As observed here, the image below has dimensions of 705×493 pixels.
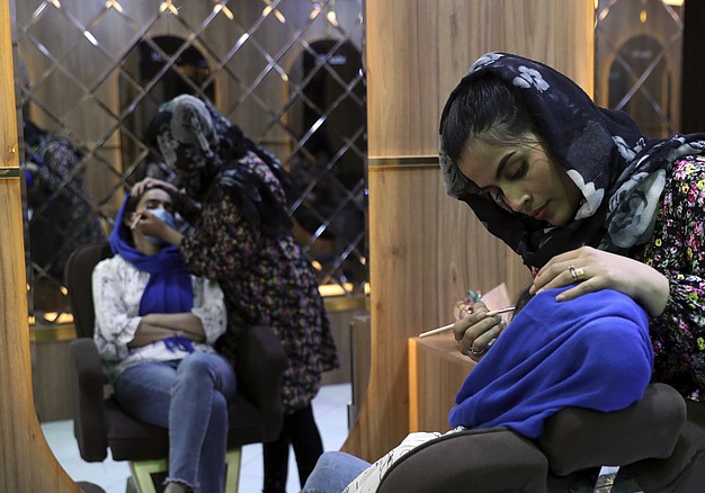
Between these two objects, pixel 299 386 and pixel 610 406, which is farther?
pixel 299 386

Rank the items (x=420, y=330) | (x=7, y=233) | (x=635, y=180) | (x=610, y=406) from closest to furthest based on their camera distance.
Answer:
(x=610, y=406), (x=635, y=180), (x=7, y=233), (x=420, y=330)

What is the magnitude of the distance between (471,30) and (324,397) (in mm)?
1151

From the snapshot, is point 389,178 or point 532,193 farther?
point 389,178

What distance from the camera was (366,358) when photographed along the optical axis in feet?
8.85

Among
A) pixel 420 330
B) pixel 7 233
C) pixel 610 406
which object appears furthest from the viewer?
pixel 420 330

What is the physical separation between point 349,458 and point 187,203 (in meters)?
0.95

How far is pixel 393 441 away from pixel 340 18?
49.8 inches

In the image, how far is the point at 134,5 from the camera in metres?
2.40

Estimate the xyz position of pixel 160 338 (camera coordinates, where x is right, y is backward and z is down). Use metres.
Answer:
(-0.51, -2.49, 0.25)

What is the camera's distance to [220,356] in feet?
8.32

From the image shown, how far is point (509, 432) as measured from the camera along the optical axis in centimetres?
115

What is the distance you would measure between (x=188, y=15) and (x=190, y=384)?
0.98 meters

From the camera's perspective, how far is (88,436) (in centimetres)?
243

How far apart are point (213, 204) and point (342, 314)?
19.2 inches

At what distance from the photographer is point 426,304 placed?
2.76 m

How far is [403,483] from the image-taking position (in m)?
1.11

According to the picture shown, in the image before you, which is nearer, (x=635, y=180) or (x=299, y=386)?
(x=635, y=180)

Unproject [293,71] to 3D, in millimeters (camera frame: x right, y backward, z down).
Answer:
(-162, -2558, -482)

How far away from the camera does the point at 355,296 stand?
2664 millimetres

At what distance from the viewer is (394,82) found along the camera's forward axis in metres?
2.65

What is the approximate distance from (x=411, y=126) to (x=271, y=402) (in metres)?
0.88

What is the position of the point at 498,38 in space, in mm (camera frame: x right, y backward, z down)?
(432, -2730, -615)
